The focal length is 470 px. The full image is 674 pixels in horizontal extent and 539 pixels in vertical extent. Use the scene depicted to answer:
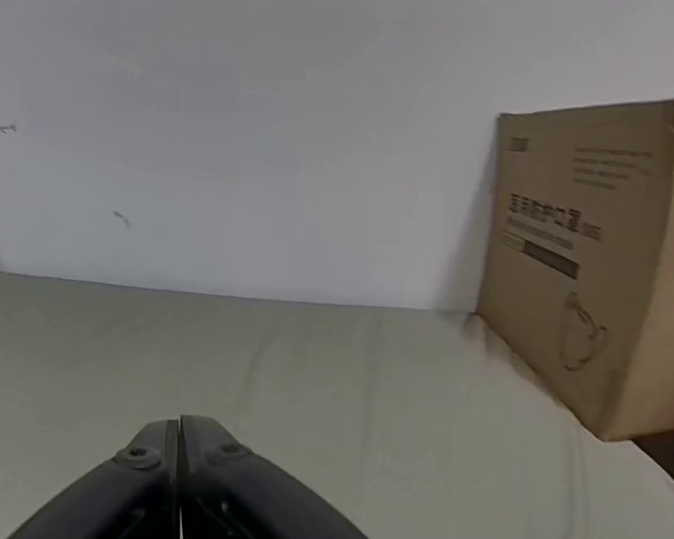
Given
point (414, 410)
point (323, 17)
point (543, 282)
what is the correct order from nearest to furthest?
point (414, 410), point (543, 282), point (323, 17)

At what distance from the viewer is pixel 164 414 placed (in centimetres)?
59.7

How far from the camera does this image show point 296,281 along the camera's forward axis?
1.173 metres

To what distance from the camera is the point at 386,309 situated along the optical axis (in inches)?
46.22

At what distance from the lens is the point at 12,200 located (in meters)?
1.022

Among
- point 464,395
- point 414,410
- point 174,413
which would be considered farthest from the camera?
point 464,395

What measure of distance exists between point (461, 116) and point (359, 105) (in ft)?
0.853

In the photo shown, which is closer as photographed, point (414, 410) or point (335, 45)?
point (414, 410)

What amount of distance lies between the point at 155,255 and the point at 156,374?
0.491 metres

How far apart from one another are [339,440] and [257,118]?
29.68 inches

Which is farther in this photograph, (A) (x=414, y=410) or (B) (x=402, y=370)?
(B) (x=402, y=370)

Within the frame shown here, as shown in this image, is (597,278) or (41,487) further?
(597,278)

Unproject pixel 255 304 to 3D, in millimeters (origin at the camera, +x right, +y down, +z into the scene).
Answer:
(-187, 82, 1091)

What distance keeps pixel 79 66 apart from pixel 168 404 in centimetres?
86.9

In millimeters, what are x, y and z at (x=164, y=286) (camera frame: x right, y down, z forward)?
(-433, 47, 1138)

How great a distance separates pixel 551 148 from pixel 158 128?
88.7 centimetres

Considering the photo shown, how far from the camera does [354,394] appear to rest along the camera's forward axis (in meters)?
0.744

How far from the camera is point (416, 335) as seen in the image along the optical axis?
1.026 metres

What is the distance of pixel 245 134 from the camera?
1.065m

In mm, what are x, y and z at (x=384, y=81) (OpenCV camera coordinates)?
(130, -436, 1075)

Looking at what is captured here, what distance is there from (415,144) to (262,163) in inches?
14.71

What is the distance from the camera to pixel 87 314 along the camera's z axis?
87.9 cm

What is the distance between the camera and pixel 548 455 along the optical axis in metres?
0.626
